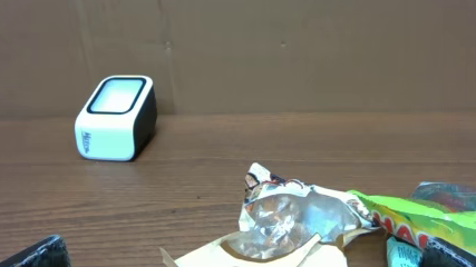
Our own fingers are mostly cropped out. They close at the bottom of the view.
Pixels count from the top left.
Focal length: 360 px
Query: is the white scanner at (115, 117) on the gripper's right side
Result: No.
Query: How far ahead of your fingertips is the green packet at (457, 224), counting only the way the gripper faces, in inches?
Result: 5.6
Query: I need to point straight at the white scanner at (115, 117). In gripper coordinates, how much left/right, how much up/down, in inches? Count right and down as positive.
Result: (-7.0, 5.0)
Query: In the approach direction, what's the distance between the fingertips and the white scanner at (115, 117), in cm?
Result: 38.6
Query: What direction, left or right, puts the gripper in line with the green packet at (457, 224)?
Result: right
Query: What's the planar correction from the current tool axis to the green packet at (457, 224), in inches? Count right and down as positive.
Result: (6.3, 4.2)
